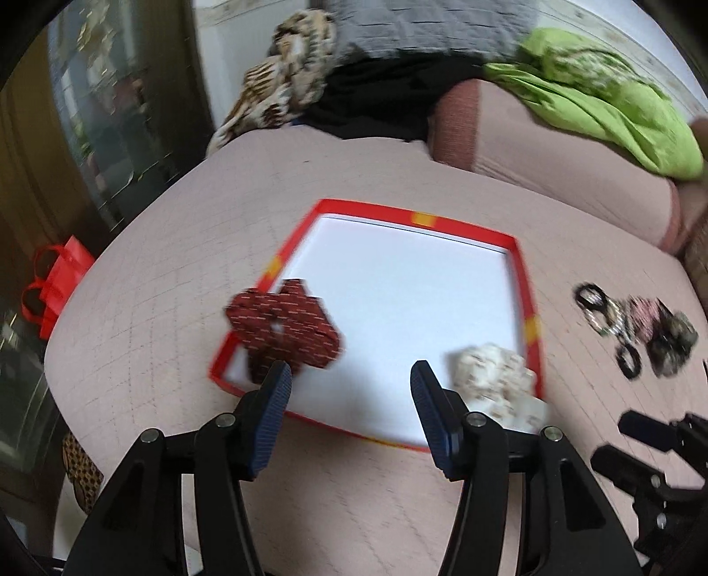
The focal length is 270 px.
distance from camera to the surface at <271, 328> = 200 millimeters
the surface at <231, 250> z distance from camera = 328 millimeters
range the surface at <505, 388> to the surface at <291, 239> = 253 millimeters
the surface at <291, 239> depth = 292 millimeters
line length the surface at <271, 328> to the surface at <376, 115> = 583 millimeters
nearer of the surface at <449, 426> and the surface at <505, 388> = the surface at <449, 426>
the surface at <376, 115> farther than the surface at <378, 468> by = 376 millimeters
